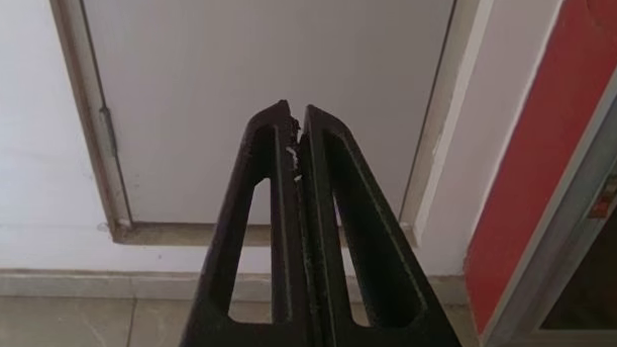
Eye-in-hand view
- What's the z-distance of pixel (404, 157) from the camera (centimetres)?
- about 111.1 cm
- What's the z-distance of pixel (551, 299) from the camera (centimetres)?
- about 103.7 cm
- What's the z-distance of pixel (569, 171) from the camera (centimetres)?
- about 83.9 cm
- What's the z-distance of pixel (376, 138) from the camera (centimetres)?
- about 107.4 cm
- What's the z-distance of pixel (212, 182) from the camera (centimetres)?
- about 114.1 cm
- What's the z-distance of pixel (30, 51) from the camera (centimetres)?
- about 87.8 cm
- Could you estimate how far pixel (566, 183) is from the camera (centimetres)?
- about 84.6 cm
